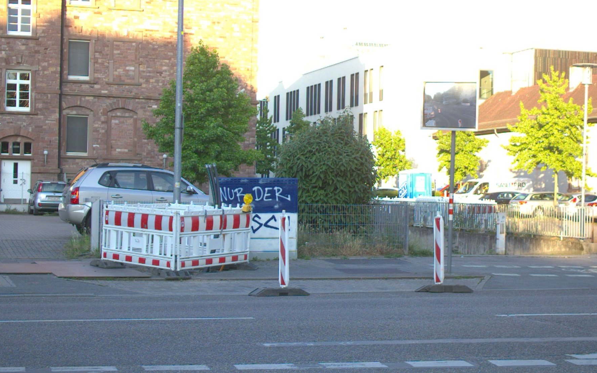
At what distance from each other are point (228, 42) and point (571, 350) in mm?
51052

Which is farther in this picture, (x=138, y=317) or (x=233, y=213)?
(x=233, y=213)

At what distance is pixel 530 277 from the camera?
20551 millimetres

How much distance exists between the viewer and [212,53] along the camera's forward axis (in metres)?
53.0

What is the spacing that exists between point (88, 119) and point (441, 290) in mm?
43246

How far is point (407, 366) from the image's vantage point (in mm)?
9147

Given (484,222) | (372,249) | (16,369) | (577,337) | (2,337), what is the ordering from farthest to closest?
(484,222) > (372,249) > (577,337) > (2,337) > (16,369)

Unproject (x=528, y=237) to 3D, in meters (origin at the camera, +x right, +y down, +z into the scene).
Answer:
(6.48, 1.44, 32.41)

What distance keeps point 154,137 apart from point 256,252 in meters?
39.3

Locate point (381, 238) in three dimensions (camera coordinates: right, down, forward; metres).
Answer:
(1.79, 1.12, 24.81)

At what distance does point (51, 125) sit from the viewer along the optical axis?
2253 inches

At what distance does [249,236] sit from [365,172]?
5.57 meters

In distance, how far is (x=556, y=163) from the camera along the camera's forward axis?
232ft

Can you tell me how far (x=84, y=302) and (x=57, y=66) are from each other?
43597 millimetres

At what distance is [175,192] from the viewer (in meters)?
25.9

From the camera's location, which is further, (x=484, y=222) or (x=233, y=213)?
(x=484, y=222)

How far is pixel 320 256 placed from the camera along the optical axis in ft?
76.1

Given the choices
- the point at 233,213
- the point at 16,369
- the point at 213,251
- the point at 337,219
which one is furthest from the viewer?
the point at 337,219

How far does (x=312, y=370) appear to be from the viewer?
28.9 feet

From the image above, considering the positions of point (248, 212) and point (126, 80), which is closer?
point (248, 212)

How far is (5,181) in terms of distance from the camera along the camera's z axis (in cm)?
4885

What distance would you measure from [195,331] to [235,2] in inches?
1982

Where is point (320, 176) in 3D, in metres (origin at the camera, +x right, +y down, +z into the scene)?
(0.50, -0.22, 25.33)
